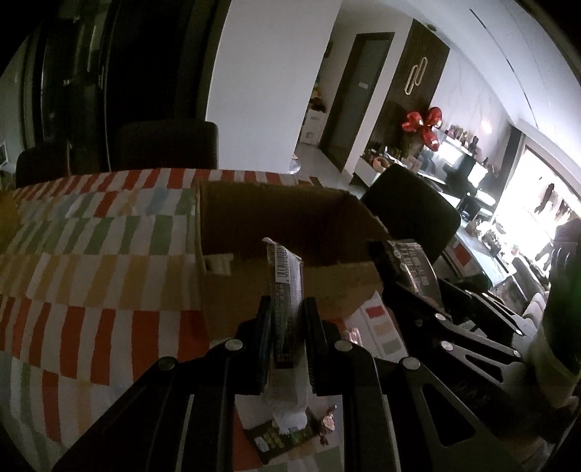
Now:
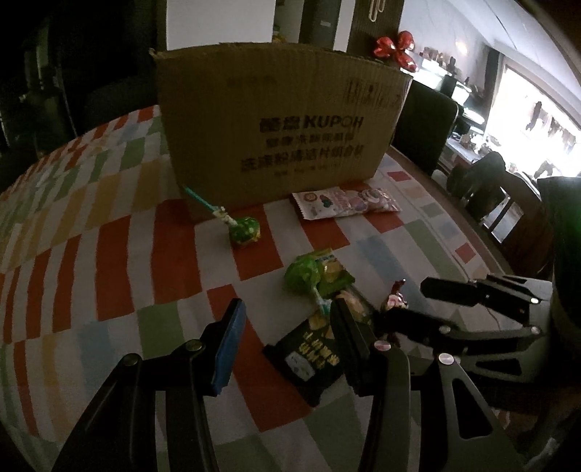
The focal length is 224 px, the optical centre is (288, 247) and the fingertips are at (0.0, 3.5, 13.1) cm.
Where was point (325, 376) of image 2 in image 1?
[275, 451]
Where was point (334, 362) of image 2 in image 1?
[281, 446]
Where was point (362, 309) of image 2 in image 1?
[306, 419]
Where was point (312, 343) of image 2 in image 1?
[271, 434]
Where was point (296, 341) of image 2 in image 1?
[262, 431]
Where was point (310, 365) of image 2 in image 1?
[267, 445]
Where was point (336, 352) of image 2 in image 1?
[283, 441]
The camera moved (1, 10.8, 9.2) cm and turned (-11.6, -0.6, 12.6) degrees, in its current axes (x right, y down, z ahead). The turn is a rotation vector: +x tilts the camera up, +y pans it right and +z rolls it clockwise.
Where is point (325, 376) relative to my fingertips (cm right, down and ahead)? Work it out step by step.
Same point in image 1: (275, 451)
Lens distortion: too large to triangulate
Estimated depth: about 12.3 cm
Right of the camera: about 2.4 cm
Down from the camera: about 8.1 cm
From the fingertips = (right, down, depth) - fingertips = (2.4, 8.1, 12.3) - (0.0, 3.5, 13.1) = (2.4, 4.6, -0.8) cm
Between the fingers? no
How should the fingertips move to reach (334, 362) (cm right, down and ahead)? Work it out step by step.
Same point in image 1: (281, 446)
Lens distortion: too large to triangulate
Estimated depth: about 12.8 cm
Right of the camera: about 3.0 cm
Down from the camera: about 7.4 cm
From the fingertips = (right, down, depth) - fingertips = (3.0, 7.4, 12.8) - (0.0, 3.5, 13.1) = (3.0, 3.9, -0.3) cm
Between the fingers? no
